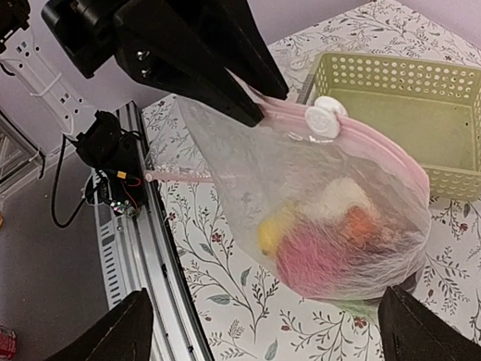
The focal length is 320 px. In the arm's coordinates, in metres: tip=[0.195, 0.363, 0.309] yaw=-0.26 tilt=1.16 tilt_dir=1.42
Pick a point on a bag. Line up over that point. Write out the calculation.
Bag: pixel (306, 190)
Spot straight below the gripper: (328, 350)
Error right in the picture ≈ 0.014 m (as if seen from straight overhead; perspective puts the point's pixel left of the landing spot)
Error up in the picture ≈ 0.070 m
Picture right, in the arm's axes = (cos(yaw), sin(yaw)) = (cos(-0.26), sin(-0.26)) = (0.966, -0.257)
Picture up, in the arm's axes = (-sin(yaw), cos(yaw)) = (0.257, 0.966)
Move = error right × picture right + error up × picture up = 0.014 × (0.966, -0.257) + 0.070 × (0.257, 0.966) = (0.032, 0.064) m
Goal = tip + move = (0.195, 0.363) + (0.032, 0.064) = (0.227, 0.427) m
Distance to move = √(0.032² + 0.064²) = 0.072 m
Lined up before moving (within 0.02 m)? 0.072 ≥ 0.02, so no
